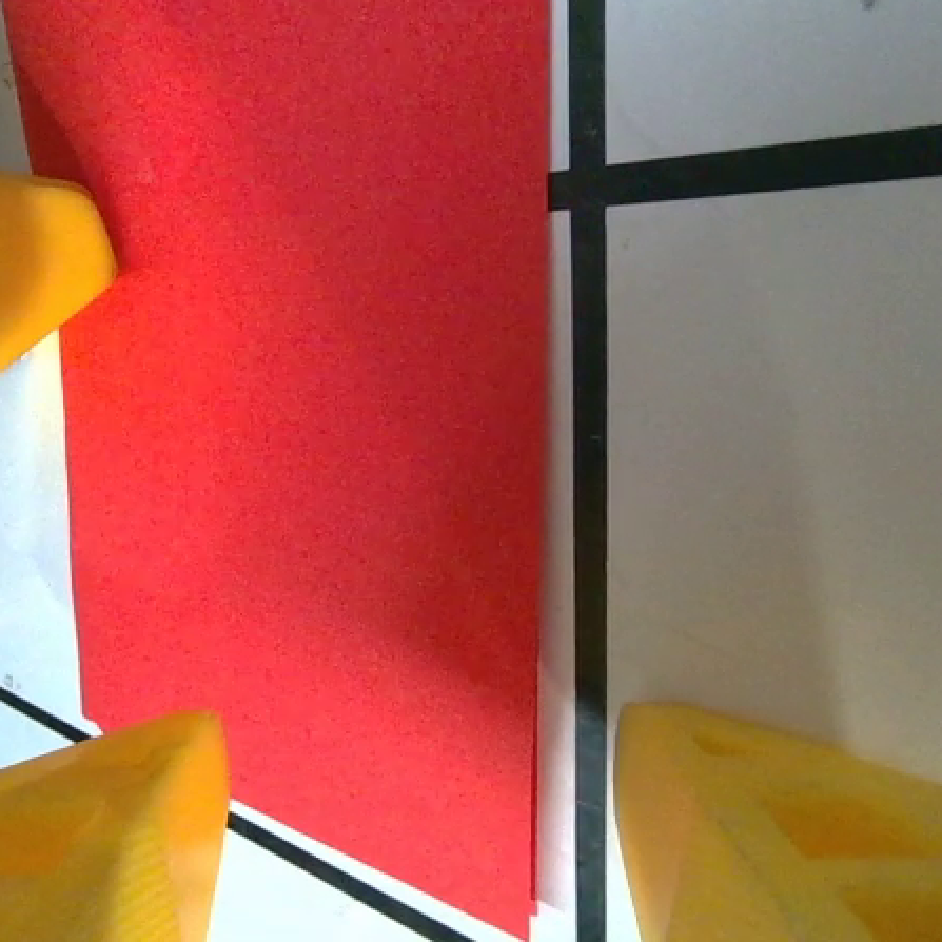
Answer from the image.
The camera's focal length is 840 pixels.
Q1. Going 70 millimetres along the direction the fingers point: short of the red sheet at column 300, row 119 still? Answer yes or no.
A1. No.

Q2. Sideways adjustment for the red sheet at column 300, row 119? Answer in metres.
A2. 0.015 metres left.

